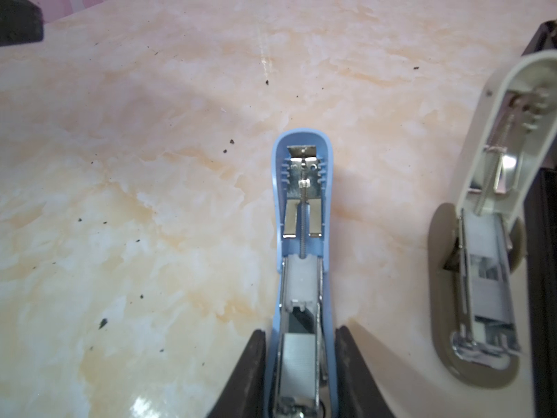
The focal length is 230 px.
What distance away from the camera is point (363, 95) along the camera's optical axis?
0.604 ft

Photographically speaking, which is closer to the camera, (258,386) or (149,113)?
(258,386)

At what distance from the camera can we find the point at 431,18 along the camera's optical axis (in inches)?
9.51

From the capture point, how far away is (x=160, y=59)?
0.853 ft

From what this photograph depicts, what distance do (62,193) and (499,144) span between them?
24.5cm

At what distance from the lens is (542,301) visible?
8.8cm

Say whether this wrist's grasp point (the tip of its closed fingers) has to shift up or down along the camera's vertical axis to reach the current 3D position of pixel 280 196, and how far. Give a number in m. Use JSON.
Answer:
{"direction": "up", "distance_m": 0.056}

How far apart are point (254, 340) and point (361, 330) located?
46mm

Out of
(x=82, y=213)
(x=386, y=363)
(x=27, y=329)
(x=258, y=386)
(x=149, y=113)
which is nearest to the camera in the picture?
(x=258, y=386)

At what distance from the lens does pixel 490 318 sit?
0.078 metres

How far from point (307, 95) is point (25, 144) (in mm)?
230

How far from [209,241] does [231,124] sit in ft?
0.311

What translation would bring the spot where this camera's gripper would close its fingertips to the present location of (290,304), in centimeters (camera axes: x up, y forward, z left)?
(1.4, 0.0, 0.2)

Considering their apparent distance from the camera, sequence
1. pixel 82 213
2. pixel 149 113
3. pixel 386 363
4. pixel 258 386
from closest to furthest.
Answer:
pixel 258 386 → pixel 386 363 → pixel 82 213 → pixel 149 113

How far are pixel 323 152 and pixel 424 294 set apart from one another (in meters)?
0.076

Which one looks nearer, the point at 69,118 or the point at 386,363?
the point at 386,363

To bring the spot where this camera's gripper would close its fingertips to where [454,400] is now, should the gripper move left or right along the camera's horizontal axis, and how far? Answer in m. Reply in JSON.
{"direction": "right", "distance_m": 0.058}

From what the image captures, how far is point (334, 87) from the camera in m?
0.195

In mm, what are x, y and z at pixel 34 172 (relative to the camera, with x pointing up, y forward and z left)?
(25, 184, 175)

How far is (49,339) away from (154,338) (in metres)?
0.051

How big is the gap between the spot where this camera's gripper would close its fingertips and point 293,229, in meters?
0.043

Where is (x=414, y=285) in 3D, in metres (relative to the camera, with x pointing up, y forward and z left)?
(-0.033, 0.104, -0.063)

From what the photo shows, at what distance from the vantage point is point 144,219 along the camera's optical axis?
14.7 cm

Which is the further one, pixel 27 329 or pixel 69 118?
pixel 69 118

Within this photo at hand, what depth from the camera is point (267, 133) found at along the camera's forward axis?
17.4cm

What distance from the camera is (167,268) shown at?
128 millimetres

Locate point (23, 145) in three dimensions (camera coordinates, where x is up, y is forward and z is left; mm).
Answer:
(48, 205, 202)
